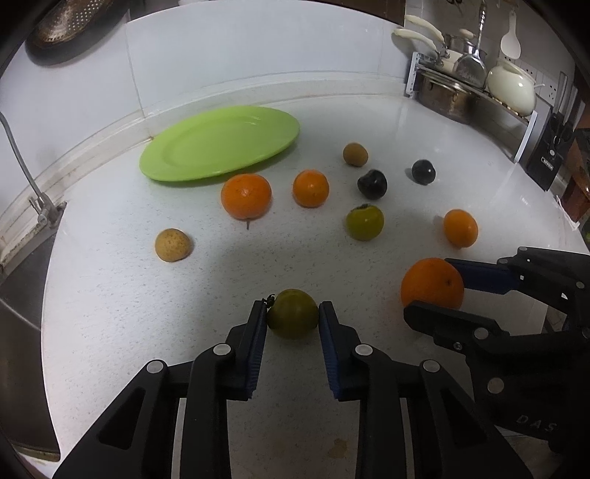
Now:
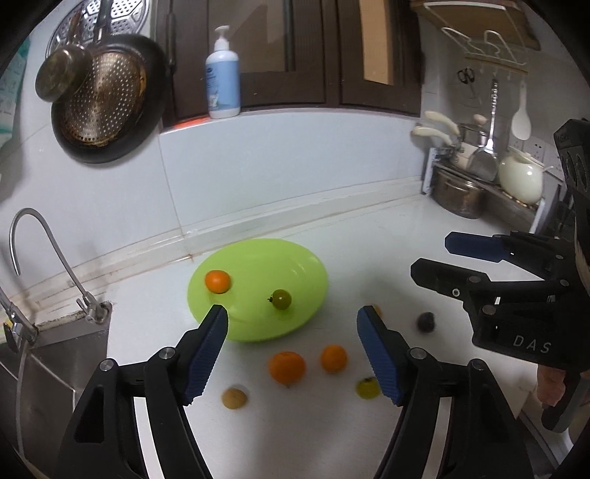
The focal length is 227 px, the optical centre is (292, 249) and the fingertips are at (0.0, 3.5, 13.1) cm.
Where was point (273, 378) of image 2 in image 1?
[227, 213]
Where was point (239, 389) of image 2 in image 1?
[177, 230]
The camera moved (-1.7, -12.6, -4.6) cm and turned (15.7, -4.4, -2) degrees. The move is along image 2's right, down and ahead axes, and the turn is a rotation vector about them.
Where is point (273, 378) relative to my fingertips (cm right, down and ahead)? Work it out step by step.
Match in image 1: (227, 213)
Lens distortion: too large to triangulate
Depth ≈ 21.5 cm
Right of the camera ≈ -2.1 cm
Down from the camera ≈ 13.8 cm
From the fingertips = (right, down, depth) − fingertips = (-2.1, 13.8, 21.5) − (0.0, 3.5, 13.1) = (-2.1, 10.3, 8.4) cm
Between the fingers? no
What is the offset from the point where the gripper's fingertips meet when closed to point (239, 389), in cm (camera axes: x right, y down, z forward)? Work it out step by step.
Match in image 1: (177, 230)
Lens distortion: too large to triangulate
Depth ≈ 21.9 cm
Right of the camera ≈ -6.1 cm
Down from the camera ≈ 16.0 cm
From the fingertips = (right, down, depth) − fingertips = (-6.1, 16.0, 21.9) − (0.0, 3.5, 13.1) = (-6.1, 12.5, 8.8) cm
Between the fingers? no
